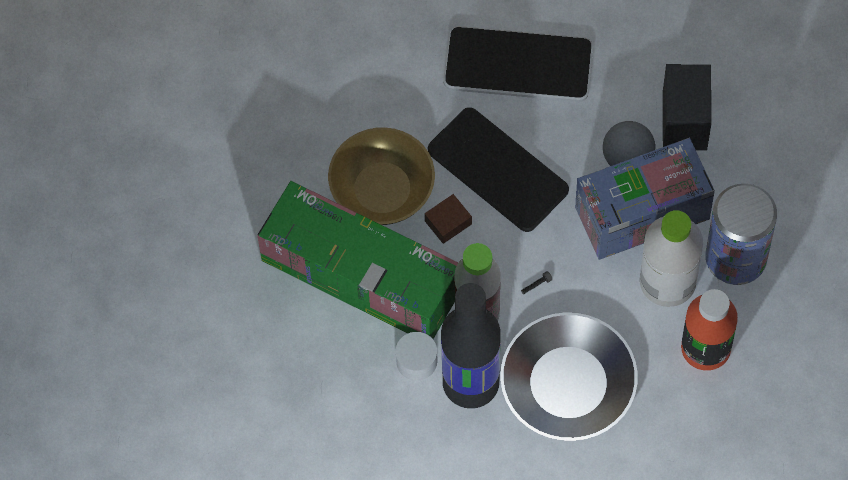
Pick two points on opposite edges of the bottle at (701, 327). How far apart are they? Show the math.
Real size ≈ 5.2 cm
Endpoints: (684, 324), (734, 334)
Size in pixels = √((734 − 684)² + (334 − 324)²) = 51 px
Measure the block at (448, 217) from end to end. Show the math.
Real size ≈ 4.2 cm
Endpoints: (432, 229), (464, 207)
Size in pixels = √((464 − 432)² + (229 − 207)²) = 39 px
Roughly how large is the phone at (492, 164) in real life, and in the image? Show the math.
Real size ≈ 15.0 cm
Endpoints: (446, 127), (550, 211)
Size in pixels = √((550 − 446)² + (211 − 127)²) = 134 px
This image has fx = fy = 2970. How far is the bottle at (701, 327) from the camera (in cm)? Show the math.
Distance = focal length × real size / size in pixels = 2970 × 5.2 / 51 = 302.8 cm
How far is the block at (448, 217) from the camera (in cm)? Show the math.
Distance = focal length × real size / size in pixels = 2970 × 4.2 / 39 = 319.8 cm
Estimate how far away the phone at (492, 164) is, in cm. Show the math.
Distance = focal length × real size / size in pixels = 2970 × 15.0 / 134 = 332.5 cm
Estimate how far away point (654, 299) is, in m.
3.140
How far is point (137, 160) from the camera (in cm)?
322.6
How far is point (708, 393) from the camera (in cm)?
310.7
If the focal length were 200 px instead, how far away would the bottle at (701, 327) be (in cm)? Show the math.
Distance = focal length × real size / size in pixels = 200 × 5.2 / 51 = 20.4 cm
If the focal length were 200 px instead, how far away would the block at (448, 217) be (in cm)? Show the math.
Distance = focal length × real size / size in pixels = 200 × 4.2 / 39 = 21.5 cm
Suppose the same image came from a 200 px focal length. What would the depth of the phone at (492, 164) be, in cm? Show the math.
Distance = focal length × real size / size in pixels = 200 × 15.0 / 134 = 22.4 cm
